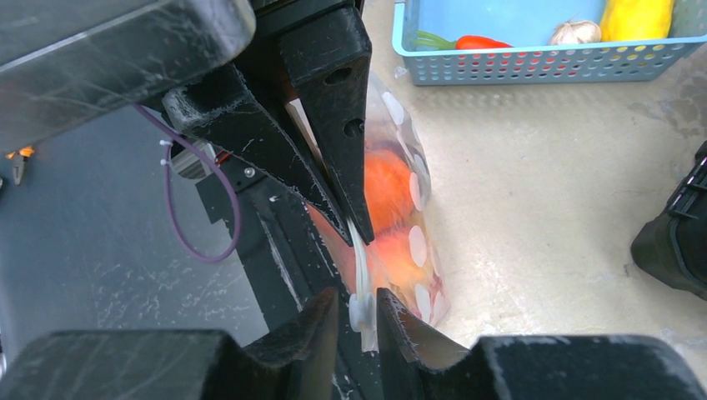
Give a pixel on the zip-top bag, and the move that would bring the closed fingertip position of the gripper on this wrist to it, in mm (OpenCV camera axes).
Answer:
(417, 250), offset (42, -4, 106)

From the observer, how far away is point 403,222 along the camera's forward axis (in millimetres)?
241

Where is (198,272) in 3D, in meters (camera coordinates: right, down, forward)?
(-0.214, 0.090, 0.477)

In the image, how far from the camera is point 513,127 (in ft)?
1.39

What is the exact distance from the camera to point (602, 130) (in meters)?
0.40

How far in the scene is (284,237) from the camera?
46.1 centimetres

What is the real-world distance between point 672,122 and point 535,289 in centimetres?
23.3

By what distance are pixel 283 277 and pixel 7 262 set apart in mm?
469

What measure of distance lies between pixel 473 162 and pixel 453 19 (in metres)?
0.19

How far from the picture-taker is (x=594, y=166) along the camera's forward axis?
1.294 ft

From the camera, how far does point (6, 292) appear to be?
547mm

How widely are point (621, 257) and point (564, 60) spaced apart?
0.693 feet

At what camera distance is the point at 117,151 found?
55.0 cm

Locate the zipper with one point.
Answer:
(358, 266)

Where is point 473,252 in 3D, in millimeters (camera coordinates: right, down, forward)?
(128, 55, 407)

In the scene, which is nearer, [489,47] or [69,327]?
[489,47]

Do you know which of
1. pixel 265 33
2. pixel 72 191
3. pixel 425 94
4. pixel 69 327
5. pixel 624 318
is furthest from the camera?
pixel 72 191

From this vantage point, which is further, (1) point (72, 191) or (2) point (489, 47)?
(1) point (72, 191)

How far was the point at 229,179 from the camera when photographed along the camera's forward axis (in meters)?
0.49
